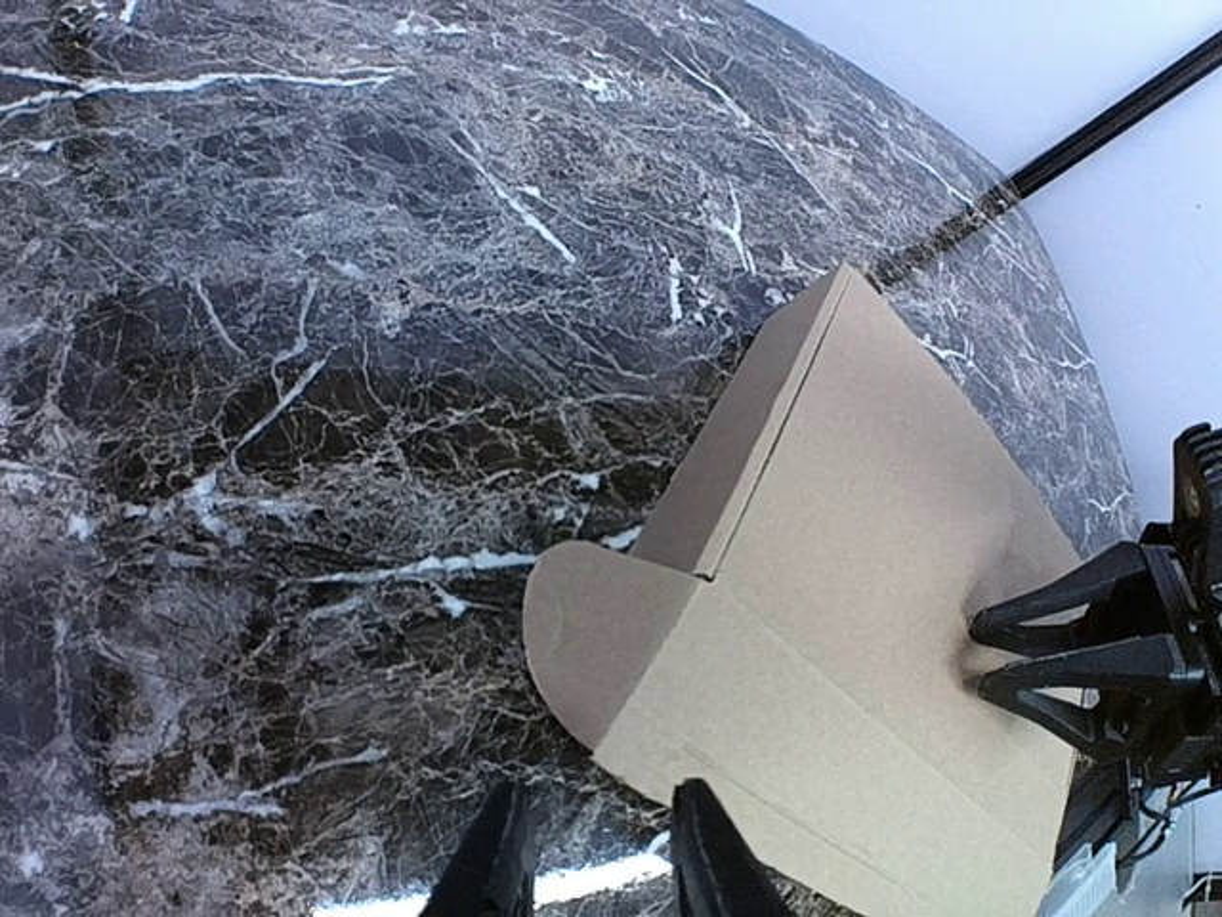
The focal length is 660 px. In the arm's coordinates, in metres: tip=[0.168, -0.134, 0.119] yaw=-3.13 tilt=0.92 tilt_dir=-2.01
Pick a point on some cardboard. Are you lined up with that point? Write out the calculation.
Cardboard: at (774, 650)
Going straight down, the gripper lands at: (428, 757)
Error right in the image ≈ 0.087 m
Error up in the image ≈ 0.032 m
Image right, in the arm's axes = (cos(yaw), sin(yaw)) = (cos(-3.13), sin(-3.13)) = (-1.000, -0.012)
Image up, in the arm's axes = (-sin(yaw), cos(yaw)) = (0.012, -1.000)
Move = error right * image right + error up * image up = 0.087 * (-1.000, -0.012) + 0.032 * (0.012, -1.000) = (-0.087, -0.033) m
New position = tip + move = (0.168, -0.134) + (-0.087, -0.033) = (0.081, -0.167) m
Distance to move = sqrt((-0.087)^2 + (-0.033)^2) = 0.093 m
Lined up (within 0.02 m)? 0.093 >= 0.02, so no
